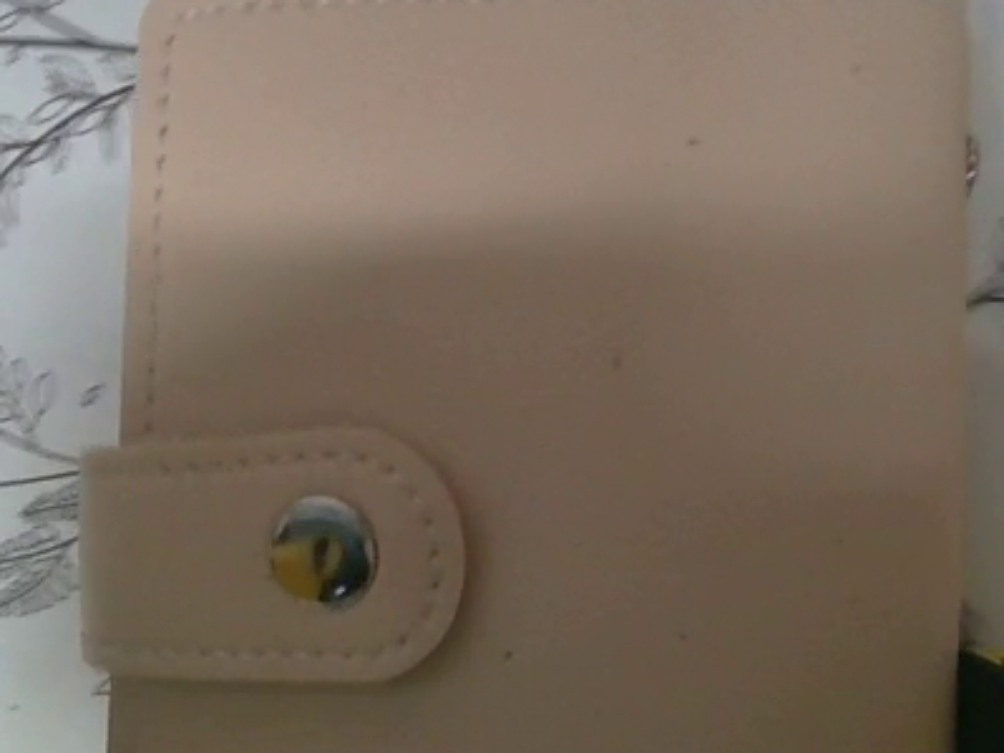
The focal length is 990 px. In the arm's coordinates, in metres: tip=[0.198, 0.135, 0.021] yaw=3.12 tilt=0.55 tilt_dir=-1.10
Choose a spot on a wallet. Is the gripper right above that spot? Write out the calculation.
Wallet: pixel (625, 278)
Going straight down, the gripper lands at: (442, 701)
Offset right in the image ≈ 0.018 m
Offset up in the image ≈ 0.039 m
Image right, in the arm's axes = (cos(yaw), sin(yaw)) = (cos(3.12), sin(3.12)) = (-1.000, 0.022)
Image up, in the arm's axes = (-sin(yaw), cos(yaw)) = (-0.022, -1.000)
Move = offset right × image right + offset up × image up = 0.018 × (-1.000, 0.022) + 0.039 × (-0.022, -1.000) = (-0.019, -0.039) m
Target = tip + move = (0.198, 0.135) + (-0.019, -0.039) = (0.179, 0.096) m
Distance to move = √((-0.019)² + (-0.039)²) = 0.043 m
Lined up (within 0.02 m)? 0.043 ≥ 0.02, so no
